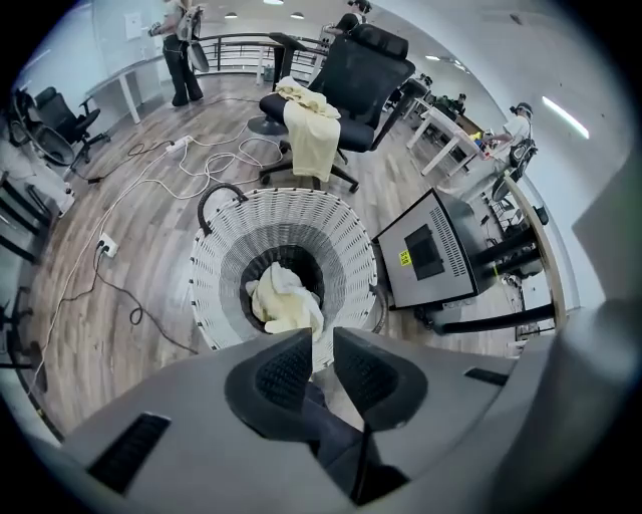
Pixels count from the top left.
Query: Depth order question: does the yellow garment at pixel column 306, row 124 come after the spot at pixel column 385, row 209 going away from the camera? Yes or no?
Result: no
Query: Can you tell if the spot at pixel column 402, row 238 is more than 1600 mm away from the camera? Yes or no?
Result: no
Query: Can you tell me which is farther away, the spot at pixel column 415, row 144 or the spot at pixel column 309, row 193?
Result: the spot at pixel column 415, row 144
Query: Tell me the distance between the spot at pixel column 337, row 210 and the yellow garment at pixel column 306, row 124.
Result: 387 mm
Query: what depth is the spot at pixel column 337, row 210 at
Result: 448 mm
